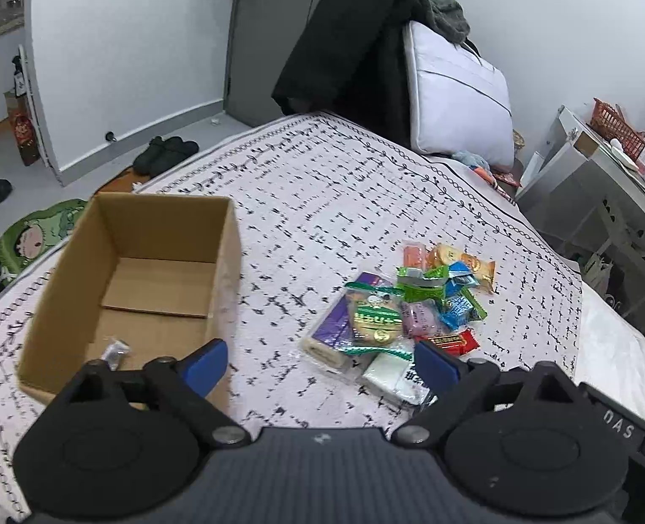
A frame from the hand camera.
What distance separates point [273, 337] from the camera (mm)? 295 millimeters.
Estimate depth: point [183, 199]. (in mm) I'd estimate 263 millimeters.
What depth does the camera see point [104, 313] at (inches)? About 10.5 inches from the camera.
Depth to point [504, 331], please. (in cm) Roughly 33.5 centimeters from the viewpoint.
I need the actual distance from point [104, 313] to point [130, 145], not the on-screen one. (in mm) Best guess: 1189 millimeters.
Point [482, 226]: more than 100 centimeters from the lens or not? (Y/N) N
